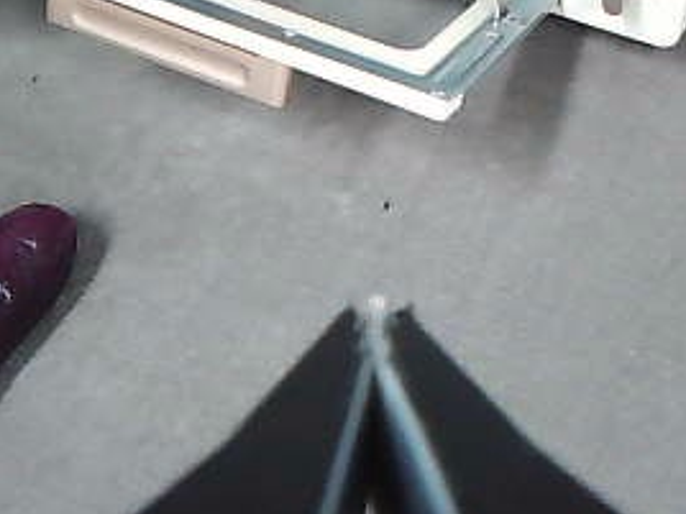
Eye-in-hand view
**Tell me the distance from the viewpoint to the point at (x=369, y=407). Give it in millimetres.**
111 mm

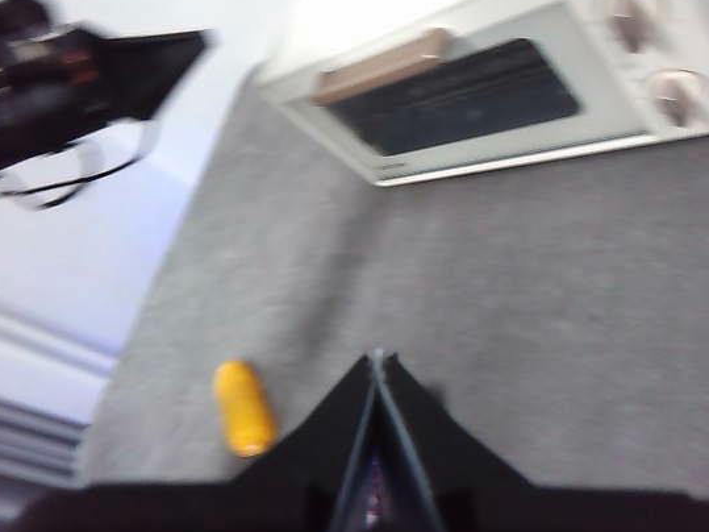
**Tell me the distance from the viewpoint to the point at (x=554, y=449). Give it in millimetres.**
418 mm

